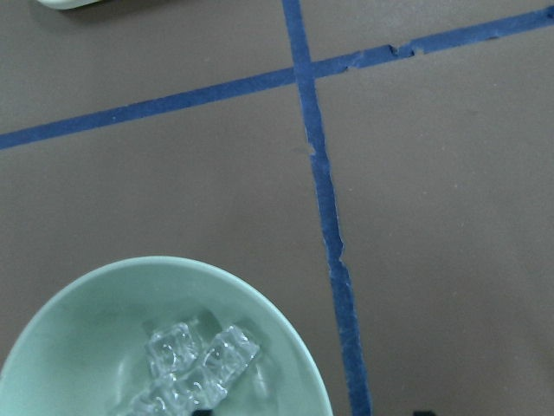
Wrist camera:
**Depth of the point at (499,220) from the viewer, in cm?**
The point at (499,220) appears at a camera distance of 19.0cm.

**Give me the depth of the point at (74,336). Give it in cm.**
From the lens, the point at (74,336) is about 17.7cm away.

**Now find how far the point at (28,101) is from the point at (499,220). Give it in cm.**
A string stretched from the point at (499,220) to the point at (28,101) would measure 27.9cm.

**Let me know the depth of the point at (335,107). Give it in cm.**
In camera coordinates, the point at (335,107) has a depth of 21.4cm.

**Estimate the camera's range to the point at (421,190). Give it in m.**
Relative to the camera, the point at (421,190) sits at a depth of 0.199m.

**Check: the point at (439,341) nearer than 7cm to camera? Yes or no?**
No.

